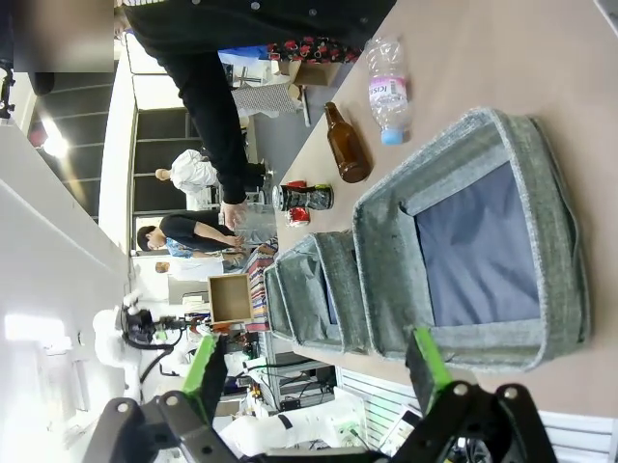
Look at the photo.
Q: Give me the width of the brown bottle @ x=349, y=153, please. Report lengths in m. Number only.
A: 0.054
